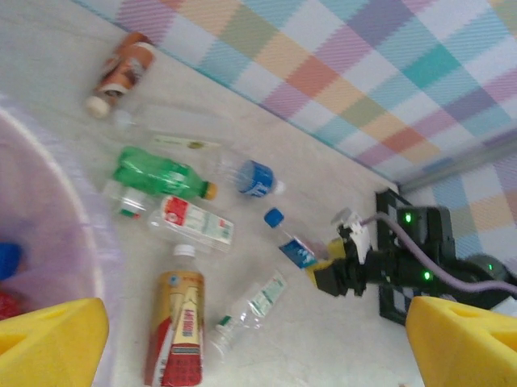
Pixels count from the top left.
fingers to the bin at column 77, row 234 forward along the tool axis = 6.5 cm.
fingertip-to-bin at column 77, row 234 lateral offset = Left: 8.9 cm.
